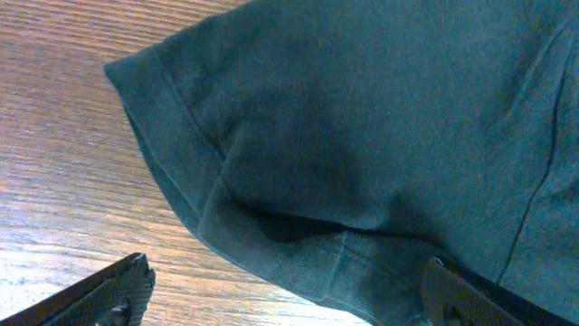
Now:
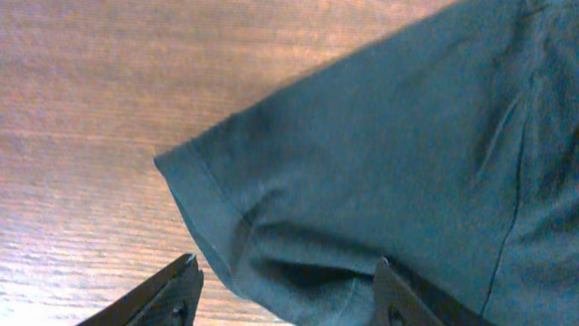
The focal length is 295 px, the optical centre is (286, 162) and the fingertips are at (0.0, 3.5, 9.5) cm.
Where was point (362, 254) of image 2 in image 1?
[359, 206]
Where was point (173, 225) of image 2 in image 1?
[126, 152]
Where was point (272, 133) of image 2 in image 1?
[258, 46]
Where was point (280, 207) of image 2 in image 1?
[260, 137]
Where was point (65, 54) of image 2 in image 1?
out of view
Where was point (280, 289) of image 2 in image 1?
[253, 240]
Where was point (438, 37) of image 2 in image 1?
out of view
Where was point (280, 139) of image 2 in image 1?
[267, 54]
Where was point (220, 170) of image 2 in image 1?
[189, 87]
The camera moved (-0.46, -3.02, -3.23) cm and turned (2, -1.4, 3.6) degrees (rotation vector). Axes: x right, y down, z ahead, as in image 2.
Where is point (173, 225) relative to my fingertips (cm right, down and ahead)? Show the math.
In image 1: (126, 152)
Lens distortion: small
Without the rotation = (126, 152) rotated by (-2, 1.4, -3.6) degrees = (135, 172)
Shift in y = 172 - 225 = -53 px
Pixels from centre = 172 - 162 = 10 px
Depth = (focal length * move down - pixels from centre * move ahead) / shift = (295 * (-3.02) - 10 * (-3.23)) / (-53) = (-890.9 - (-32.3)) / (-53) = -858.6 / (-53) = 16.2 cm
Right of the camera = (x - centre x) * depth / focal length = (173 - 286) * 16.2 / 295 = -6.2 cm
Down from the camera = (y - centre y) * depth / focal length = (225 - 162) * 16.2 / 295 = 3.5 cm
From the fingertips = (right, down, depth) - fingertips = (-6.2, 3.5, 16.2) - (0.0, 3.5, 9.5) = (-6.2, 0.0, 6.7) cm
If I closed now, would that point be between the fingertips? no
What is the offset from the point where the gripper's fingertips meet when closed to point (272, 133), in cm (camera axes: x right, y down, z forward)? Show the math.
In image 1: (258, 46)
Lens distortion: small
Without the rotation = (258, 46) rotated by (-2, 1.4, -3.6) degrees = (259, 60)
Shift in y = 60 - 133 = -73 px
Pixels from centre = 60 - 162 = -102 px
Depth = (focal length * move down - pixels from centre * move ahead) / shift = (295 * (-3.02) - (-102) * (-3.23)) / (-73) = (-890.9 - 329.46) / (-73) = -1220.36 / (-73) = 16.7 cm
Right of the camera = (x - centre x) * depth / focal length = (272 - 286) * 16.7 / 295 = -0.8 cm
Down from the camera = (y - centre y) * depth / focal length = (133 - 162) * 16.7 / 295 = -1.6 cm
From the fingertips = (right, down, depth) - fingertips = (-0.8, -1.6, 16.7) - (0.0, 3.5, 9.5) = (-0.8, -5.1, 7.2) cm
If I closed now, would that point be between the fingertips? no
